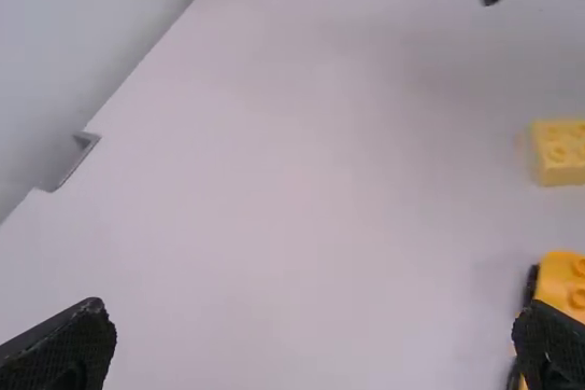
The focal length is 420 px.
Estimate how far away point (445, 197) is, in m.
0.269
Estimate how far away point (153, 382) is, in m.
0.243
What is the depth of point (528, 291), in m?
0.217
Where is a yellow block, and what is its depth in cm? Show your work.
Pixel: (569, 157)
Opposite edges: (568, 120), (568, 184)
Apparent size = 184 - 120 = 64 px
Actual size ~ 4.0 cm
Depth = focal length * actual size / apparent size = 420 * 4.0 / 64 = 26.2 cm
